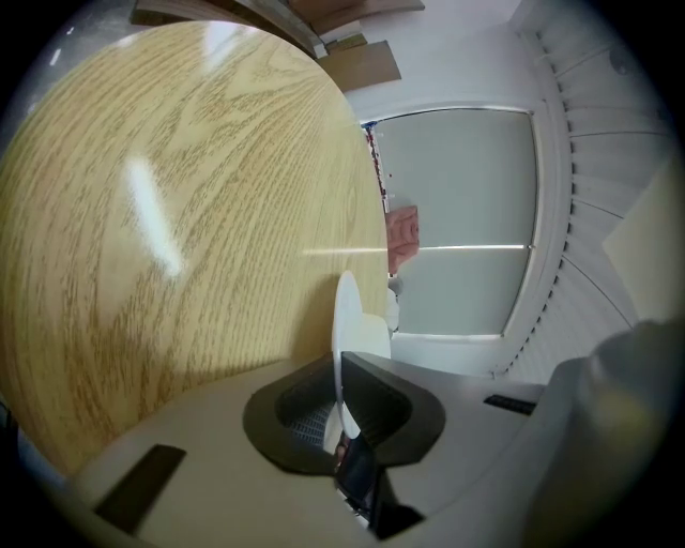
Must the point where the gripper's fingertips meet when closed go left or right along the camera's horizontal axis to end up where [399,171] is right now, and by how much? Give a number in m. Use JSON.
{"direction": "right", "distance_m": 0.720}

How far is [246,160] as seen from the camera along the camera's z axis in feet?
0.212

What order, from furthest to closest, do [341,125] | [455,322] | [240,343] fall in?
[455,322]
[341,125]
[240,343]

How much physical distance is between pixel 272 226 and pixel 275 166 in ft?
0.120

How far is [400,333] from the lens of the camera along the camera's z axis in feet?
9.287

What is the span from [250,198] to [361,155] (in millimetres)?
252

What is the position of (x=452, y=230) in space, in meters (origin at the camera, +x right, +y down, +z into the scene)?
(1.442, -0.559, 1.771)

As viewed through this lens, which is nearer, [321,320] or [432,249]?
[321,320]

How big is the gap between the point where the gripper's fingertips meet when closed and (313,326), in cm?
3.1

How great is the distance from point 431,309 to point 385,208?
5.728ft

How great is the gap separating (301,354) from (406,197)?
7.039 ft

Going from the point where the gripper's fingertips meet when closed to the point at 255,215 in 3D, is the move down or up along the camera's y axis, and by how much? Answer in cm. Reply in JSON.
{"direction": "up", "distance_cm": 8.2}

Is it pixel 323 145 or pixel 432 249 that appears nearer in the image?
pixel 323 145

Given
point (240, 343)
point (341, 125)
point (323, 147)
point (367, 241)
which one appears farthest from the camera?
point (367, 241)

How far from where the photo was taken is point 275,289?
8.4 centimetres

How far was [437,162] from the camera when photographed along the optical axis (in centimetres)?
146.0

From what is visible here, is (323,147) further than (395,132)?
No

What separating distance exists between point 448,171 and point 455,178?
10.6 centimetres

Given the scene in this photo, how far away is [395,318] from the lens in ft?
7.698

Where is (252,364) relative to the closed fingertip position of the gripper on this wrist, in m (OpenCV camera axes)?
(-0.053, -0.007, -0.038)

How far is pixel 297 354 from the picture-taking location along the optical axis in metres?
0.100

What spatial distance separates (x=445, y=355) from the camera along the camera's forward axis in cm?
254.6

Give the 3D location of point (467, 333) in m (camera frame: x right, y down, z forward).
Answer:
(2.285, 1.047, 2.338)

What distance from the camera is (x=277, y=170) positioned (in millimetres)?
81

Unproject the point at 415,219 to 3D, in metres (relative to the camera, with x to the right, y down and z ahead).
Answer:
(0.945, -0.670, 1.813)

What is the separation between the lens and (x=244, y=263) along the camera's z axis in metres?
0.069

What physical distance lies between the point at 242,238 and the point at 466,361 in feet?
12.599
